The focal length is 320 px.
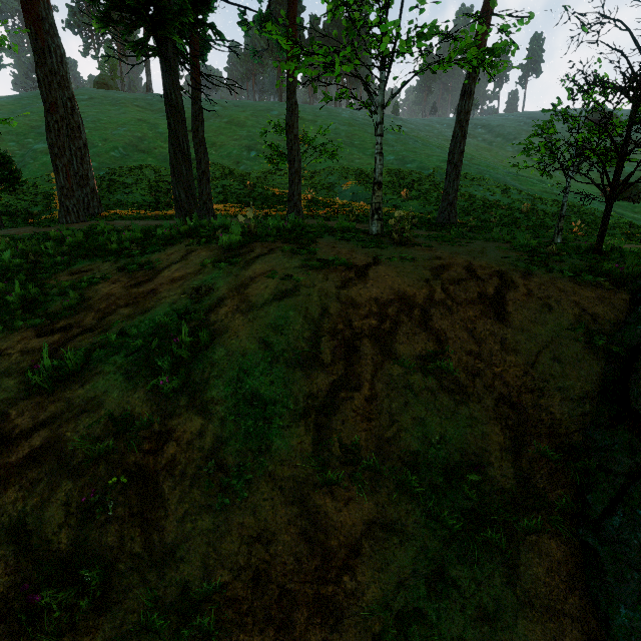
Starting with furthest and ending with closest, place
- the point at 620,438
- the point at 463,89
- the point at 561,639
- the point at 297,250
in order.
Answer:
the point at 463,89, the point at 297,250, the point at 620,438, the point at 561,639

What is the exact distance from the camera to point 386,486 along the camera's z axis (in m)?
3.72

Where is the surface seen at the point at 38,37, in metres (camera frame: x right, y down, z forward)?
(-11.81, -11.86, 13.43)

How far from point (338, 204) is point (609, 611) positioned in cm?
2114

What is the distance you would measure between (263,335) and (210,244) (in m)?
4.29

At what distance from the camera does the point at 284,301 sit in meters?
4.73

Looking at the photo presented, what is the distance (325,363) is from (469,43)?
955 centimetres

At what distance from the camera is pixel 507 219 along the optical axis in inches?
866

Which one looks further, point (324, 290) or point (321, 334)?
point (324, 290)

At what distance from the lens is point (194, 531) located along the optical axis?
3305 millimetres

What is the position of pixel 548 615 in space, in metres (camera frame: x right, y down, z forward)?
(2.23, 2.88, 3.13)

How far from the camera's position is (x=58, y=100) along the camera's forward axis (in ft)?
47.2

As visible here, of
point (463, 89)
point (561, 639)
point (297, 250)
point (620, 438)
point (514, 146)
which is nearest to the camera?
point (561, 639)

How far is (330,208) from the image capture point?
20266mm

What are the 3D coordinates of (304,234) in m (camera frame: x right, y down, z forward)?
(-0.41, -2.27, 8.48)

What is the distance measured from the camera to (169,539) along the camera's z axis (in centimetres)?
325

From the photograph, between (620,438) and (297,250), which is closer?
(620,438)

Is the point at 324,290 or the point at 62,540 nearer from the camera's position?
the point at 62,540

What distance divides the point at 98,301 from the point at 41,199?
1083 inches

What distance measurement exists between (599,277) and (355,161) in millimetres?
37887

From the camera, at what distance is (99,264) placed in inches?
317

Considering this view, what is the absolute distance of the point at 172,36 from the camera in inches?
442

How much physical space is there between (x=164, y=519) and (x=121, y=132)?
48873mm
